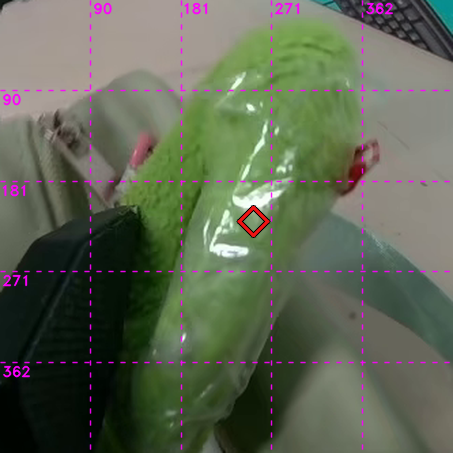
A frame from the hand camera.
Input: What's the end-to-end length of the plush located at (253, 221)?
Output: I'd put the plush located at (253, 221) at 2.8 in.
